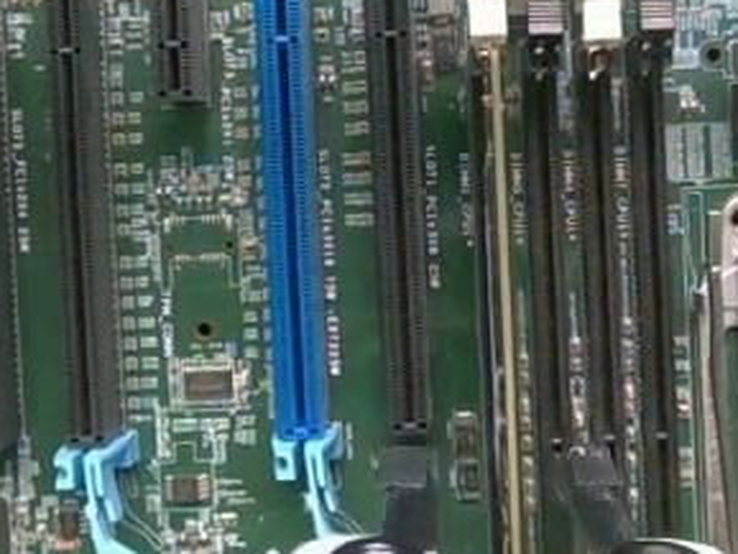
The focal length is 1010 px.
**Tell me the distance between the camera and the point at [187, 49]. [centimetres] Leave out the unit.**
18.8

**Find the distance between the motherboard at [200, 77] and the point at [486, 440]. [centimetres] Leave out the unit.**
9.0

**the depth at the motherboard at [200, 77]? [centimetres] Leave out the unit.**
19.1

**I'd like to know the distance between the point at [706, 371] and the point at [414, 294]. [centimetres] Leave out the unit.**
5.9

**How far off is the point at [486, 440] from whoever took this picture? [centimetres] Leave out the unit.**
20.1

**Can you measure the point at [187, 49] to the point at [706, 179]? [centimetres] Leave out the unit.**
10.3

